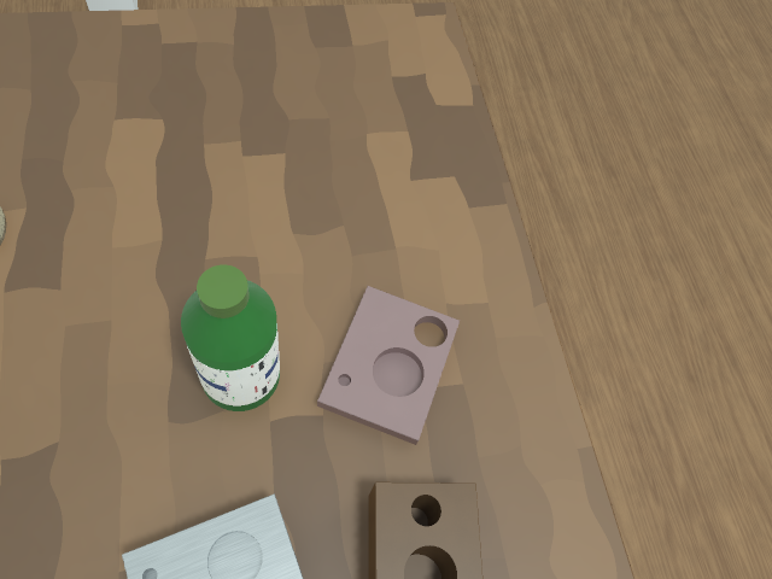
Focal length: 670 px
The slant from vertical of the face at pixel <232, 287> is 90°.
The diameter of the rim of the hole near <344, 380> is 1 cm.
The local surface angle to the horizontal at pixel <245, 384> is 90°.
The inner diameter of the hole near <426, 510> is 2 cm.
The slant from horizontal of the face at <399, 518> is 0°.
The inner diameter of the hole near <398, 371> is 4 cm.
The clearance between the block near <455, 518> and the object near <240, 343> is 11 cm.
